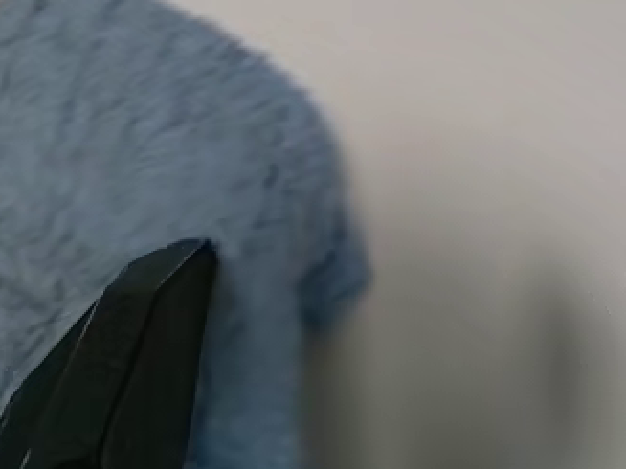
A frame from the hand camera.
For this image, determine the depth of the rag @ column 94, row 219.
140 millimetres
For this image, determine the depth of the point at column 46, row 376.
91 millimetres
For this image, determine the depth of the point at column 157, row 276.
108 millimetres
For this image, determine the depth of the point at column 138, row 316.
97 millimetres
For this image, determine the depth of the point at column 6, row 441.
82 millimetres
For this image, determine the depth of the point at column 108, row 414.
82 millimetres
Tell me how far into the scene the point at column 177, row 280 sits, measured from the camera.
109 millimetres
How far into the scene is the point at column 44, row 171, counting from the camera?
146 millimetres
